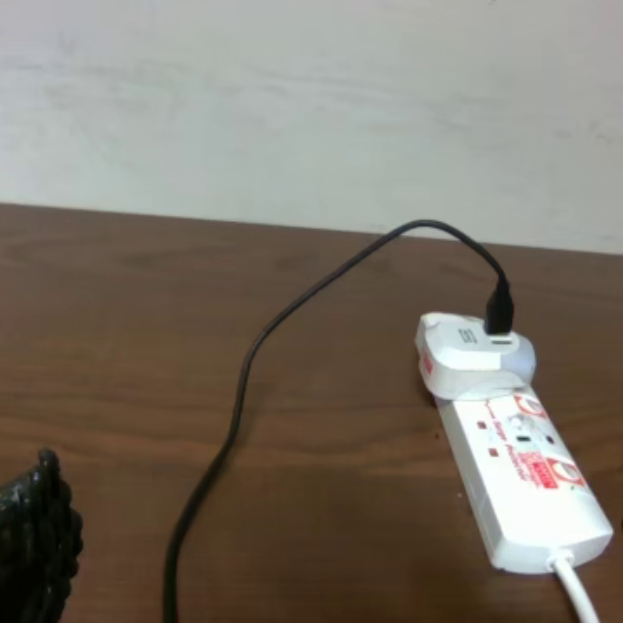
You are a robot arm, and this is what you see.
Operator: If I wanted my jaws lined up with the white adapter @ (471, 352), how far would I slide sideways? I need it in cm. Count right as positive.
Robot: +7.7
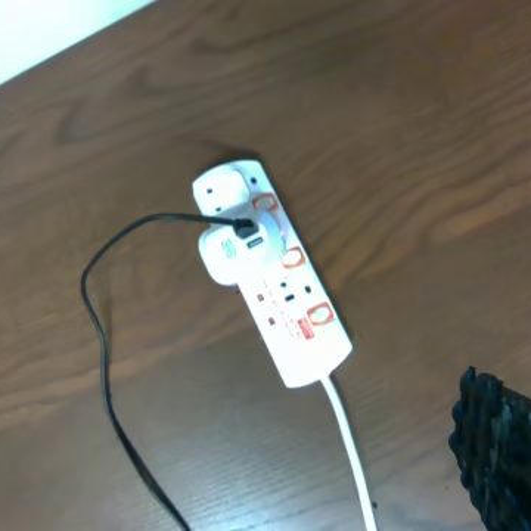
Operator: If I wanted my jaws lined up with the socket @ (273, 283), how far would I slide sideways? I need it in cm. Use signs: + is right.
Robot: +6.0
